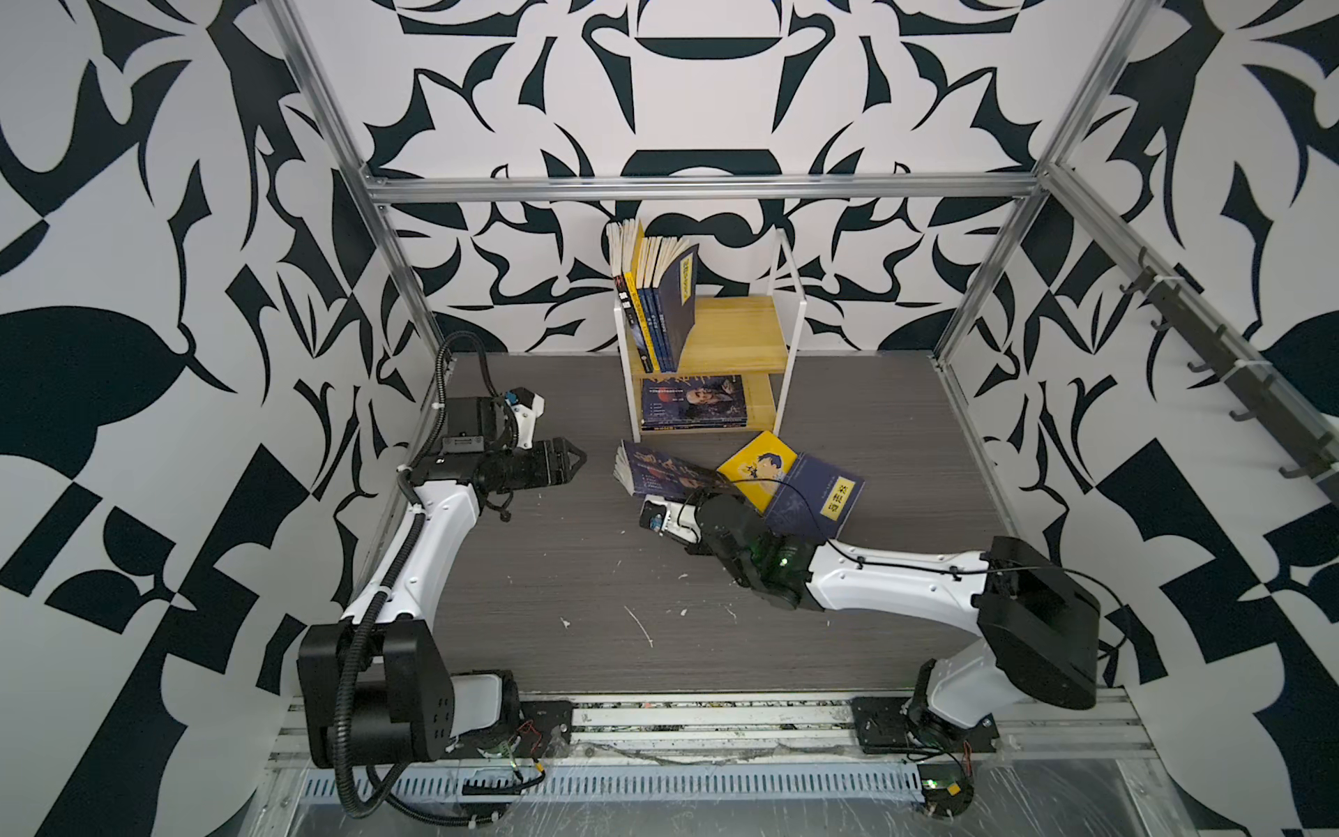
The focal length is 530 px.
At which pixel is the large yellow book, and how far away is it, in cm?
(633, 274), 78.9 cm
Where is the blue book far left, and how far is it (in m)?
(657, 266), 0.820 m
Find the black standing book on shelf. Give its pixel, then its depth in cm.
(618, 257), 79.2 cm
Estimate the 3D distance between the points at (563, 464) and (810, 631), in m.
0.476
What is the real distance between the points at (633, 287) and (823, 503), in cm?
51.6
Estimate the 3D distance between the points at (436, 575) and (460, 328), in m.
0.839
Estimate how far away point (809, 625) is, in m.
0.855
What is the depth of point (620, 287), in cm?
77.7
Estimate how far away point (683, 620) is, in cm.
85.9
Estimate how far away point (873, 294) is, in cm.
117.7
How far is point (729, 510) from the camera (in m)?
0.627
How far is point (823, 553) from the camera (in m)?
0.598
